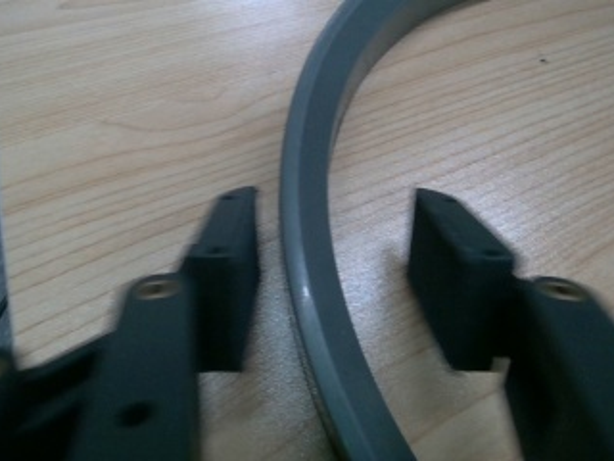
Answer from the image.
* **distance from camera to point column 154, row 250:** 0.112 meters
* **camera depth of point column 384, row 225:** 0.117 meters
* **distance camera to point column 388, row 264:** 0.112 meters
* **z offset point column 534, row 64 from point column 23, row 279:** 0.039 meters
* **deeper of point column 490, row 358 and point column 96, row 146:** point column 96, row 146
